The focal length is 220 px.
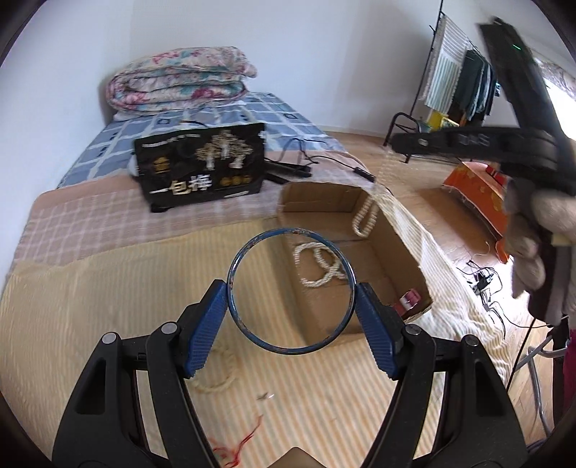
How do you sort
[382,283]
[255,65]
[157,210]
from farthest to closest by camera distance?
1. [255,65]
2. [157,210]
3. [382,283]

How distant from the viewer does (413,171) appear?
60.74 inches

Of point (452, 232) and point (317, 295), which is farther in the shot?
point (452, 232)

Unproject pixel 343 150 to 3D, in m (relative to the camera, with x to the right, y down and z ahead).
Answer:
(0.189, -0.266, 0.725)

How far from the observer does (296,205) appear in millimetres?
400

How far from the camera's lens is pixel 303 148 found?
67.5 centimetres

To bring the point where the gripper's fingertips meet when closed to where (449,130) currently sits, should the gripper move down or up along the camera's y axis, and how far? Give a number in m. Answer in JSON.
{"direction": "up", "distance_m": 0.093}

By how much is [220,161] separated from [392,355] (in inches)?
14.76

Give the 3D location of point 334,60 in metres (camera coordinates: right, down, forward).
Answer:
(0.347, -1.288, 1.337)

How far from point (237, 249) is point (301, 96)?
159.0 cm

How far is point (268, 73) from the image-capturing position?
1296 mm

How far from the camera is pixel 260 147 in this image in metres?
0.38

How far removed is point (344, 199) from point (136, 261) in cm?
37.6

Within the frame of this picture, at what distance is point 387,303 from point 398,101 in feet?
7.20

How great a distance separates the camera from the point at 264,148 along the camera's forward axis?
38.4 cm

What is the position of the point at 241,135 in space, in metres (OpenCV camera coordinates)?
(-0.081, -0.157, 0.351)

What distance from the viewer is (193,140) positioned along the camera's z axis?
1.045ft

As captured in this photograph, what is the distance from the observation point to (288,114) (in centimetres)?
98.5

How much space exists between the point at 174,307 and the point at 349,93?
76.53 inches

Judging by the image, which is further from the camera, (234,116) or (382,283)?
(234,116)

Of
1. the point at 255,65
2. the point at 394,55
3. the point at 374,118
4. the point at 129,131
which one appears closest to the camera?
the point at 129,131

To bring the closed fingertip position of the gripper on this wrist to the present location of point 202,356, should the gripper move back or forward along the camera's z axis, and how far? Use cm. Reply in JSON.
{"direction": "back", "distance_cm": 5.8}

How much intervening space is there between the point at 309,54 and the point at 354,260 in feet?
5.26

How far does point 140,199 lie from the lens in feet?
1.23

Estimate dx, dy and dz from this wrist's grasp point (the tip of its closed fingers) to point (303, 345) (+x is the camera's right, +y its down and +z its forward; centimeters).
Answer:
(1.7, 10.7, 10.9)

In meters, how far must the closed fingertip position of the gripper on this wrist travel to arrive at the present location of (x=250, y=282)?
0.18
